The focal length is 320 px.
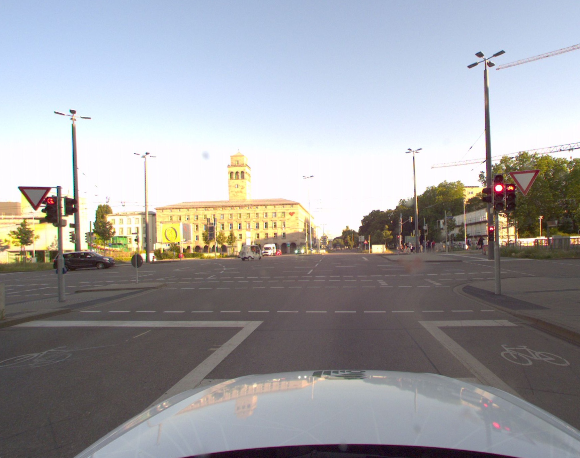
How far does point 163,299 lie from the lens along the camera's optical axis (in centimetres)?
1036

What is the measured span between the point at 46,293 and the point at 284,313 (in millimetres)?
12016

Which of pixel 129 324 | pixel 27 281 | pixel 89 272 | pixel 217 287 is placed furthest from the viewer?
pixel 89 272

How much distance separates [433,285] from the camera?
460 inches

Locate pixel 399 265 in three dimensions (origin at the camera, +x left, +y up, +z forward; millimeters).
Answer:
(-7419, -2433, 20802)

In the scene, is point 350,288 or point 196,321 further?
point 350,288

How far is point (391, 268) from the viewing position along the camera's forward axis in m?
19.6

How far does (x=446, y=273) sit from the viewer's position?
49.8 feet

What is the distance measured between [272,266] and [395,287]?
14156mm

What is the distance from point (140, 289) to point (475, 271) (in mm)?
15262

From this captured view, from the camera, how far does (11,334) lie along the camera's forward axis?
21.6 feet

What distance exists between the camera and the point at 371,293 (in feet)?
33.5

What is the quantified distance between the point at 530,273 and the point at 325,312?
1245 cm

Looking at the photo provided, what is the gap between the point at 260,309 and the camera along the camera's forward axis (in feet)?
26.9

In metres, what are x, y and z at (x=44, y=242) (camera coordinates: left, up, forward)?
(44.35, -2.71, 66.79)

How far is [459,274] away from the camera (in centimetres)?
1481

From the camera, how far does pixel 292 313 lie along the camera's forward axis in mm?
7471

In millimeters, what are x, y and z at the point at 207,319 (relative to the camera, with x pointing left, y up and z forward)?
(1736, -1960, 7296)

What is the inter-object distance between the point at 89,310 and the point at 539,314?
34.1 feet

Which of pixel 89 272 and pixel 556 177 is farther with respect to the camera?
pixel 556 177

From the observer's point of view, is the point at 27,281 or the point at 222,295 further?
the point at 27,281

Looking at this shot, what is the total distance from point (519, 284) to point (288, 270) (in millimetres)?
13052

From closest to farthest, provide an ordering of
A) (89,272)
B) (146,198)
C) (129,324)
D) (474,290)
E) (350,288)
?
(129,324)
(474,290)
(350,288)
(89,272)
(146,198)
